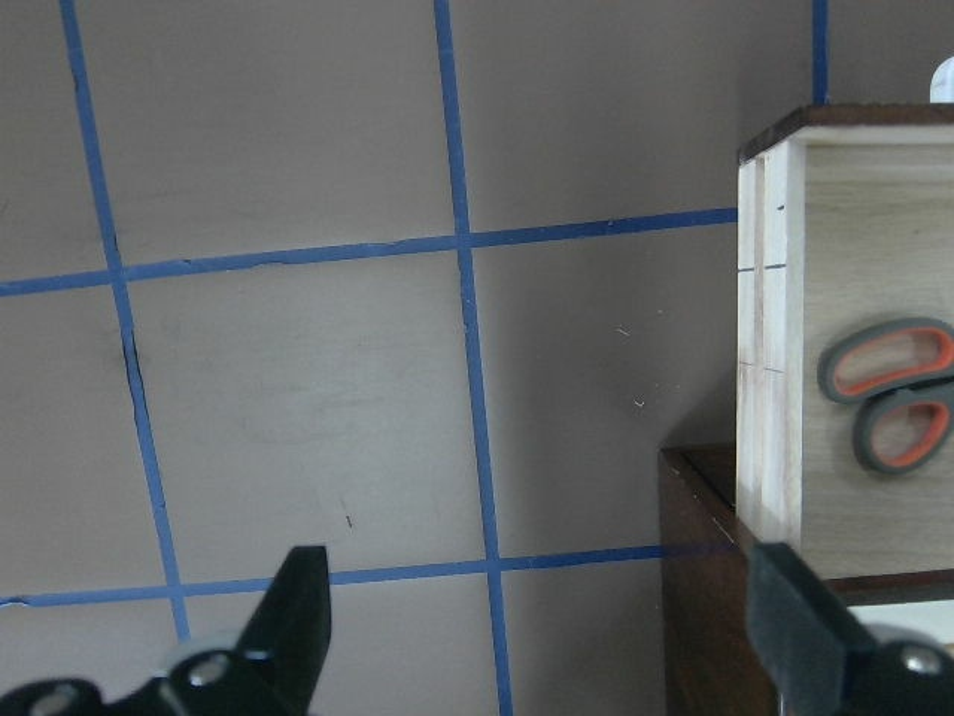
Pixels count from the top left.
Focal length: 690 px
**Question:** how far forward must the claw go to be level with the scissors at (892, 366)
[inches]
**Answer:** Approximately 7.7 inches

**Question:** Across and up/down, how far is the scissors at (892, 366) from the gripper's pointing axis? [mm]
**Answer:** Right: 197 millimetres and up: 34 millimetres

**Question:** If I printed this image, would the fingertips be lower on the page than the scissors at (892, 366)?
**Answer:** Yes

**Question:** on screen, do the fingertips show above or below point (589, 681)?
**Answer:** Above

